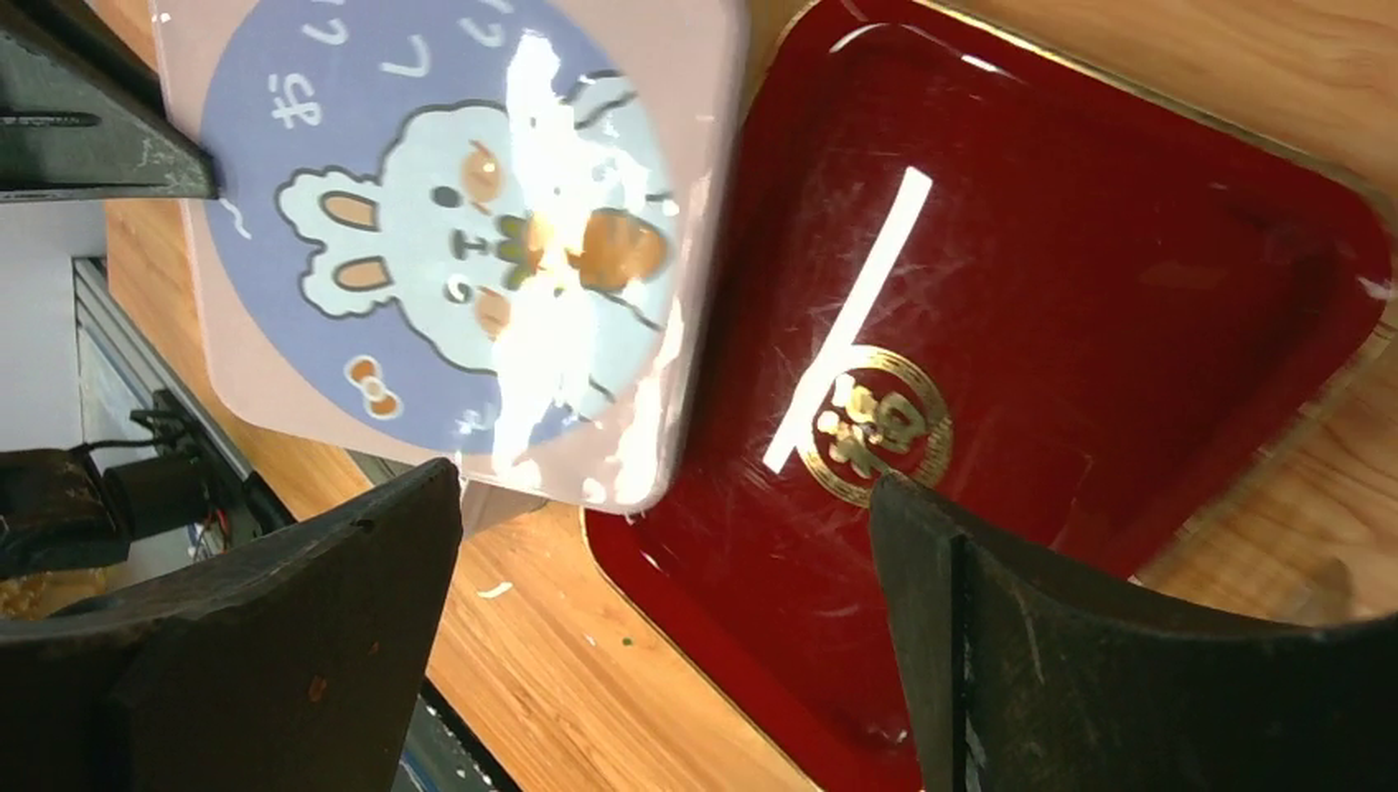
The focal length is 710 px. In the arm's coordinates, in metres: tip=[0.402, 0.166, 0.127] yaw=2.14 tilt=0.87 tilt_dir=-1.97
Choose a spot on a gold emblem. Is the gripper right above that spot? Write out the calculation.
Gold emblem: at (881, 428)
Going straight down, the gripper lands at: (858, 392)
Offset right in the image ≈ 0.008 m
Offset up in the image ≈ -0.011 m
Image right, in the arm's axes = (cos(yaw), sin(yaw)) = (cos(2.14), sin(2.14)) = (-0.539, 0.842)
Image up, in the arm's axes = (-sin(yaw), cos(yaw)) = (-0.842, -0.539)
Move = offset right × image right + offset up × image up = 0.008 × (-0.539, 0.842) + (-0.011) × (-0.842, -0.539) = (0.005, 0.013) m
Goal = tip + move = (0.402, 0.166) + (0.005, 0.013) = (0.407, 0.179) m
Distance to move = √(0.005² + 0.013²) = 0.014 m
Lined up (within 0.02 m)? 0.014 < 0.02, so yes
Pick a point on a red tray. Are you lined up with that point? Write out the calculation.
Red tray: at (1055, 289)
Going straight down, the gripper lands at: (858, 392)
Offset right in the image ≈ 0.058 m
Offset up in the image ≈ 0.035 m
Image right, in the arm's axes = (cos(yaw), sin(yaw)) = (cos(2.14), sin(2.14)) = (-0.539, 0.842)
Image up, in the arm's axes = (-sin(yaw), cos(yaw)) = (-0.842, -0.539)
Move = offset right × image right + offset up × image up = 0.058 × (-0.539, 0.842) + 0.035 × (-0.842, -0.539) = (-0.061, 0.030) m
Goal = tip + move = (0.402, 0.166) + (-0.061, 0.030) = (0.341, 0.196) m
Distance to move = √((-0.061)² + 0.030²) = 0.068 m
Lined up (within 0.02 m)? 0.068 ≥ 0.02, so no
